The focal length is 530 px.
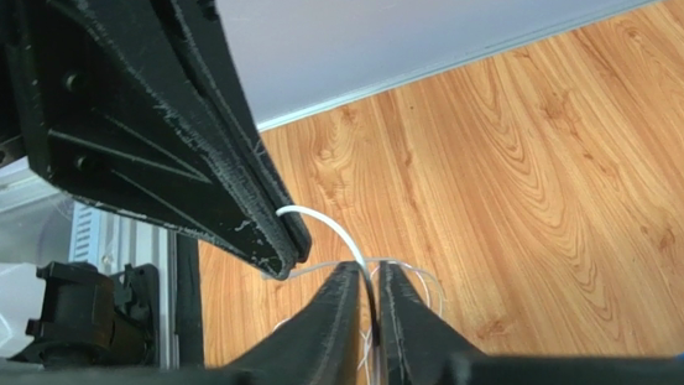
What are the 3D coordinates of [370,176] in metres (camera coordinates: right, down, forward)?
(0.034, -0.018, 0.605)

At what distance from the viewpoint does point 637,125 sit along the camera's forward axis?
0.546 metres

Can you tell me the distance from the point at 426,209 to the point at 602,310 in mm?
197

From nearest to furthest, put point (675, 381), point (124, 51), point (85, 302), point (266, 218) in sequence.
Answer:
point (675, 381), point (124, 51), point (266, 218), point (85, 302)

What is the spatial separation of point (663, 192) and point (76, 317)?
54.7cm

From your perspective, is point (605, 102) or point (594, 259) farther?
point (605, 102)

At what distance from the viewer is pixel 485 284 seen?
50.3 cm

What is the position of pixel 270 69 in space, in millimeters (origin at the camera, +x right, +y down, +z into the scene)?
(-89, -154, 681)

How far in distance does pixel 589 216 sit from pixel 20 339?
20.01 inches

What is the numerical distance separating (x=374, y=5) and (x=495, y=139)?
0.698 ft

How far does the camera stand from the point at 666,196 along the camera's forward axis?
1.635ft

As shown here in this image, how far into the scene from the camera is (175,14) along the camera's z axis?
0.141 metres

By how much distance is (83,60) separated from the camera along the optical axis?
0.151 m

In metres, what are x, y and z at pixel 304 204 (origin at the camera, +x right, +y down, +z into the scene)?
(-0.041, 0.014, 0.608)

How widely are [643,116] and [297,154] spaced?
389 mm

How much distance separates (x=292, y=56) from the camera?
67.0 centimetres

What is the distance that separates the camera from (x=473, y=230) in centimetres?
53.5

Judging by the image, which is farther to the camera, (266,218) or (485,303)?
(485,303)

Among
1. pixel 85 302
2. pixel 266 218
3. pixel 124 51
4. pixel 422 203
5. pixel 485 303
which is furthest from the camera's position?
pixel 422 203

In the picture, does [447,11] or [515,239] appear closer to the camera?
[515,239]

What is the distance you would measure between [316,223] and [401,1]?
0.281 metres

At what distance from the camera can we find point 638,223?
0.493m

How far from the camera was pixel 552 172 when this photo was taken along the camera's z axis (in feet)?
1.791
